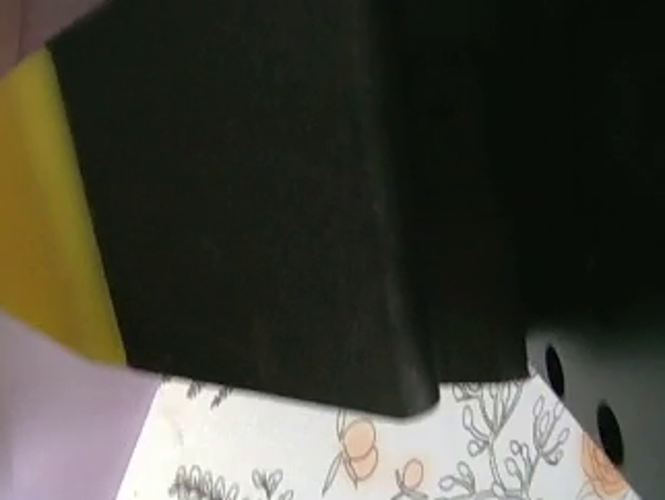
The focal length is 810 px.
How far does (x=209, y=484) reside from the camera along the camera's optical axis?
0.145 meters

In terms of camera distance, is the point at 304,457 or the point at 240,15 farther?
the point at 304,457

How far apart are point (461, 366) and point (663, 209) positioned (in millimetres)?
31

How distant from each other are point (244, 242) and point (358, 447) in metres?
0.100

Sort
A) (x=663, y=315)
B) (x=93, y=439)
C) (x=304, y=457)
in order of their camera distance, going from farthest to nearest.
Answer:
(x=304, y=457) > (x=93, y=439) > (x=663, y=315)

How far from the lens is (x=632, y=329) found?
7.6 cm

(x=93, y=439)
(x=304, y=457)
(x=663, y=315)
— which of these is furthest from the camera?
(x=304, y=457)

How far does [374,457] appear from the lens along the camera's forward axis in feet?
0.575

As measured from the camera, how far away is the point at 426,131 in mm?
86

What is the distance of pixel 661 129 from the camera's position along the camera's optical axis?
7.0 cm

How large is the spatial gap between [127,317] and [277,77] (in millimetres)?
30

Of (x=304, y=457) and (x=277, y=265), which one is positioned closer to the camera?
(x=277, y=265)

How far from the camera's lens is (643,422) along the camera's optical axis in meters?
0.077

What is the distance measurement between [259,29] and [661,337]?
44mm

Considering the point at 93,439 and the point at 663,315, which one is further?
the point at 93,439

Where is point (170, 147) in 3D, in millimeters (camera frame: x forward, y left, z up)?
(79, 16, 10)

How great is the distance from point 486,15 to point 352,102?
0.018 metres

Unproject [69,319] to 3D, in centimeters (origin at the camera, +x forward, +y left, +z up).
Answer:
(8.5, 2.9, -0.8)

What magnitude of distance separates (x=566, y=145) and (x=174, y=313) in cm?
4.3

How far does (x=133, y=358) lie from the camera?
86mm

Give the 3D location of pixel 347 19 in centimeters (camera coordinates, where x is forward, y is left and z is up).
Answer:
(7.5, -0.1, 2.1)

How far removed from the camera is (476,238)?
89 mm

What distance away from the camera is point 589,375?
88mm
